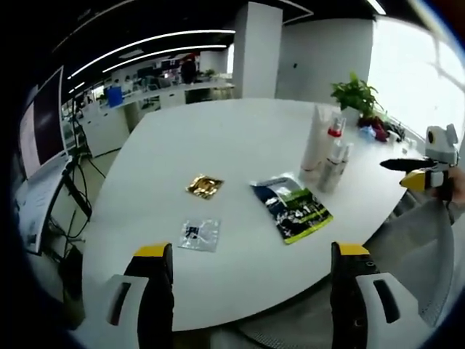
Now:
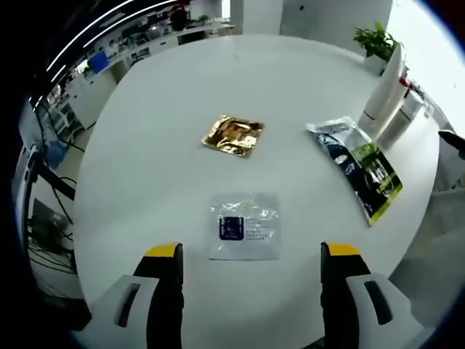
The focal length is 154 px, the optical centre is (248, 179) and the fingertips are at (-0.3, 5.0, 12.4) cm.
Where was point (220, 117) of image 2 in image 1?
[199, 175]
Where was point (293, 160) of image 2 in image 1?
[236, 202]
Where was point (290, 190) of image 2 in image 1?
[230, 219]
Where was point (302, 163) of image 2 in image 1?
[241, 204]
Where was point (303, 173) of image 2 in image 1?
[240, 209]
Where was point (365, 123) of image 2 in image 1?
[304, 175]
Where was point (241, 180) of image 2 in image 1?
[202, 211]
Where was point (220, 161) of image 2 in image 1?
[193, 201]
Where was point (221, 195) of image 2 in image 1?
[190, 217]
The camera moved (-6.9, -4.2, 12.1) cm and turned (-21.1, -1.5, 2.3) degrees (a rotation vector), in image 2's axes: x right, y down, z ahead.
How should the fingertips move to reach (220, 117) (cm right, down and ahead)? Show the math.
In image 1: (199, 175)
Lens distortion: small
Without the rotation = (199, 175) rotated by (21.1, 1.5, -2.3) degrees = (198, 117)
Disparity in x = 198 - 220 = -22 px
Pixels from centre = 198 - 248 = -50 px
Depth = (focal length × move right - pixels from centre × move ahead) / disparity = (154 × (-6.9) - (-50) × 12.1) / (-22) = (-1062.6 - (-605)) / (-22) = -457.6 / (-22) = 20.8 cm
Right of the camera ≈ -4.0 cm
Down from the camera ≈ -8.9 cm
Offset = (right, down, depth) - fingertips = (-4.0, -8.9, 20.8) - (-0.3, 5.0, 12.4) = (-3.7, -13.9, 8.4) cm
Between the fingers? no
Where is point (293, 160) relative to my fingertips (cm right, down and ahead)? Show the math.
In image 1: (236, 202)
Lens distortion: small
Without the rotation = (236, 202) rotated by (21.1, 1.5, -2.3) degrees = (240, 145)
Disparity in x = 240 - 293 = -53 px
Pixels from centre = 240 - 248 = -8 px
Depth = (focal length × move right - pixels from centre × move ahead) / disparity = (154 × (-6.9) - (-8) × 12.1) / (-53) = (-1062.6 - (-96.8)) / (-53) = -965.8 / (-53) = 18.2 cm
Right of the camera ≈ 5.5 cm
Down from the camera ≈ -2.3 cm
Offset = (right, down, depth) - fingertips = (5.5, -2.3, 18.2) - (-0.3, 5.0, 12.4) = (5.8, -7.3, 5.8) cm
Between the fingers? no
